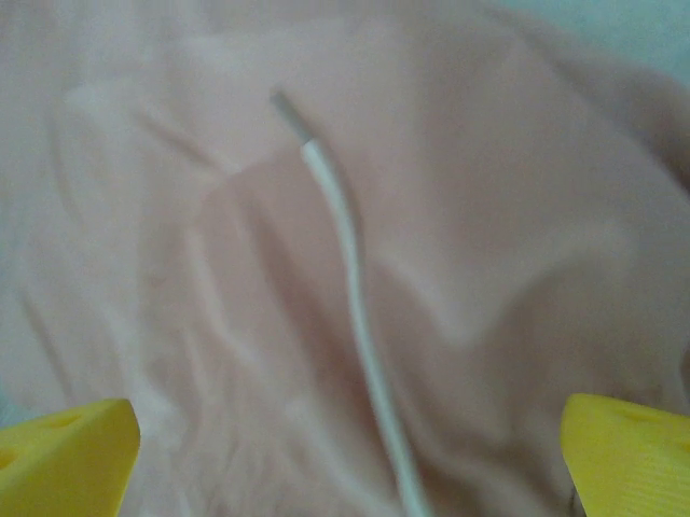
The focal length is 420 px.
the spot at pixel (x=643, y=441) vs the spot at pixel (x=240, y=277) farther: The spot at pixel (x=240, y=277).
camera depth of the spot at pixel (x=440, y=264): 6 inches.
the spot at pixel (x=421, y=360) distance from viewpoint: 6 inches.
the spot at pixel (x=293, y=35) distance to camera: 6 inches.
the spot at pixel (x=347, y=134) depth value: 6 inches.
